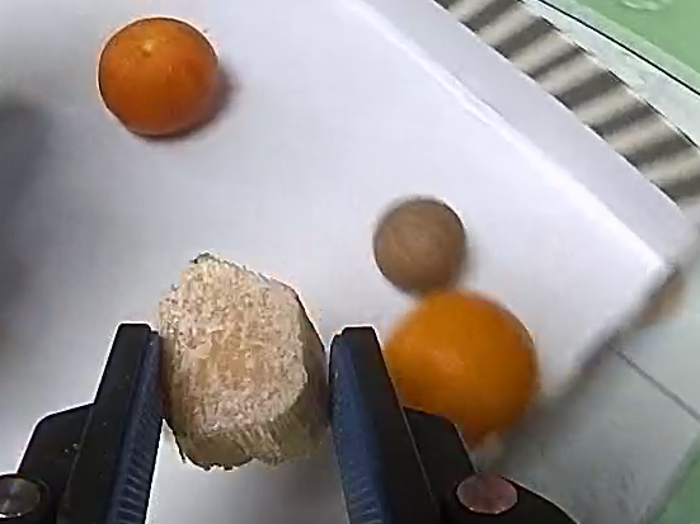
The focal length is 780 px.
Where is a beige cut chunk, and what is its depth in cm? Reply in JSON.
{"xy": [244, 359], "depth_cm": 11.2}
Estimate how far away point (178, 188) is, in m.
0.205
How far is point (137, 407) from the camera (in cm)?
9.9
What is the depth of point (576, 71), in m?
0.183
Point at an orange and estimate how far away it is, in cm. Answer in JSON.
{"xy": [463, 359], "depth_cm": 14.1}
